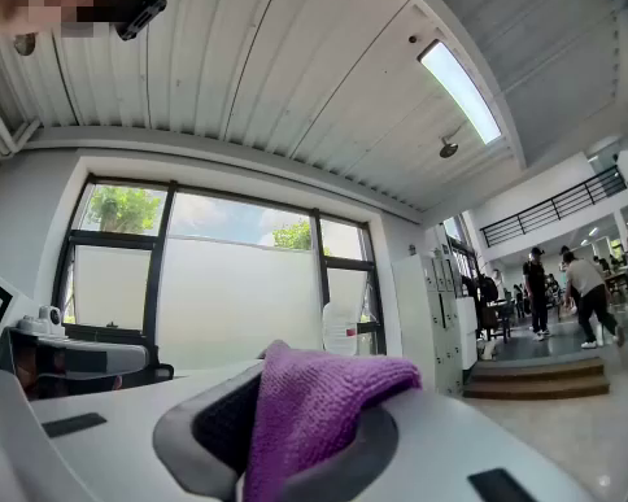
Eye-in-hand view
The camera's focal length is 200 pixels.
| nearer to lens (pixel (230, 239) / pixel (161, 309)) | pixel (161, 309) |
| pixel (230, 239) distance from pixel (428, 344) | 2.42 metres |
| pixel (214, 117) compared to pixel (221, 203), nearer | pixel (214, 117) |
| pixel (428, 344) distance to camera | 1.93 metres |
